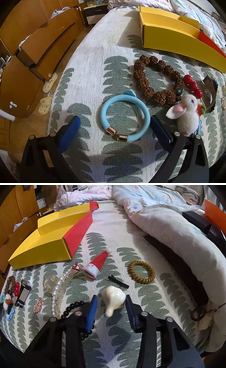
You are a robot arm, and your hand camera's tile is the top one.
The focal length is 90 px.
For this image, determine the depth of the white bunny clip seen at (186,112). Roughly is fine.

8 cm

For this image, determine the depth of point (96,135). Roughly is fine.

10 cm

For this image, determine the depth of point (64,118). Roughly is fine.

12 cm

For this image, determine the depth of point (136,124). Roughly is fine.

10 cm

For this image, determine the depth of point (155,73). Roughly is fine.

14 cm

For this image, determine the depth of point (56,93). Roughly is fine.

17 cm

